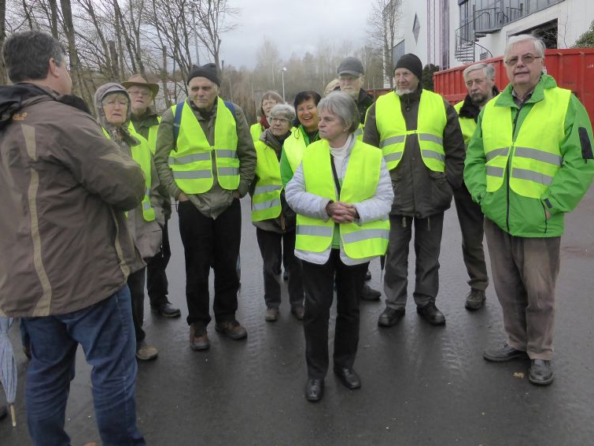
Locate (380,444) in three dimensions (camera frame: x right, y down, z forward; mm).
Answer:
(445, 1182, 2703)

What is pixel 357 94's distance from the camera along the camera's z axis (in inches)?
187

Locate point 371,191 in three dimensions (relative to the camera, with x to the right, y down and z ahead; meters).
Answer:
(0.46, -0.19, 3.12)

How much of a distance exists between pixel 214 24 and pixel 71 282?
20.7 metres

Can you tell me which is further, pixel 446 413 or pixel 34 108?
pixel 446 413

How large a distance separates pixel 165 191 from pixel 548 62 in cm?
1231

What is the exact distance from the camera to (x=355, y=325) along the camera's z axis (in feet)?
10.6

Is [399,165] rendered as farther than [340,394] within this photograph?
Yes

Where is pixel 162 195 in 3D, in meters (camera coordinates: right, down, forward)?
(-1.10, -0.22, 4.11)

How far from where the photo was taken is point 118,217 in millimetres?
2437

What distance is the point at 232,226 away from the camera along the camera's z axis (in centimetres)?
401

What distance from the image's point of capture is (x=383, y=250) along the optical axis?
3100mm

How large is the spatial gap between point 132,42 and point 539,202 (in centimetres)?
1622

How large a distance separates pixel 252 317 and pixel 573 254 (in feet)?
12.5

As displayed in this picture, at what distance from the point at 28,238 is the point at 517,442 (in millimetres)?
2599

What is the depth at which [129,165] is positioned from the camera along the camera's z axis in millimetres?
2290

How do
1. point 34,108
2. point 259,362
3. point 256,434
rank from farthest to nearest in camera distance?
1. point 259,362
2. point 256,434
3. point 34,108

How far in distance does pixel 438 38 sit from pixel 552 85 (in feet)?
120

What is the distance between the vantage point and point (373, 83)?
49.1 meters

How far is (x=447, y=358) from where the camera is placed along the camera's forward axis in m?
3.60

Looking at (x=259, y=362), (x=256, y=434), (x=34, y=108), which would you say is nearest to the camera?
(x=34, y=108)

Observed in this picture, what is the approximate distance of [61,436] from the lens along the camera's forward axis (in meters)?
2.43
